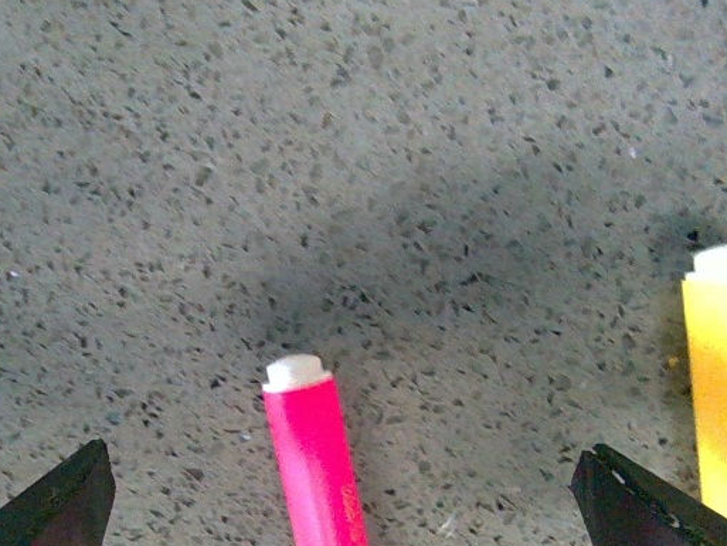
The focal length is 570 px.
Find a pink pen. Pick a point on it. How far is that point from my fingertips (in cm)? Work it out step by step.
Where the fingertips would meet: at (331, 459), depth ≈ 10.0 cm
Pink pen: at (301, 390), depth ≈ 11.4 cm
Forward = object depth - fingertip depth = 11.4 - 10.0 = 1.4 cm
Right of the fingertips ≈ -0.5 cm
Down from the fingertips ≈ -1.1 cm
Straight-line distance = √(forward² + right² + down²) = √(1.4² + (-0.5)² + (-1.1)²) = 1.8 cm
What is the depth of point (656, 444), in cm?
11.5
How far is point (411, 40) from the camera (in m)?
0.119
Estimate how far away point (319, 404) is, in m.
0.115
